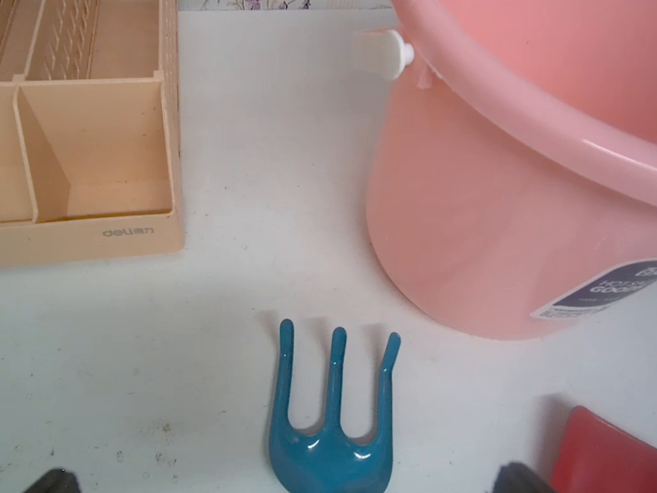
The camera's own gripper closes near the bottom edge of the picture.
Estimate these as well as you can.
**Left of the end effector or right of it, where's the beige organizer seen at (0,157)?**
left

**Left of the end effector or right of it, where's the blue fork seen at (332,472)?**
right

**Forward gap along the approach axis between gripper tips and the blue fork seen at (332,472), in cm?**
9.6

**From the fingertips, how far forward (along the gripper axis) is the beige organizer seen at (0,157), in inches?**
8.5

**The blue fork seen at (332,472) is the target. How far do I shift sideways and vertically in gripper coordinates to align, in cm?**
right: 2.4, down: 12.6

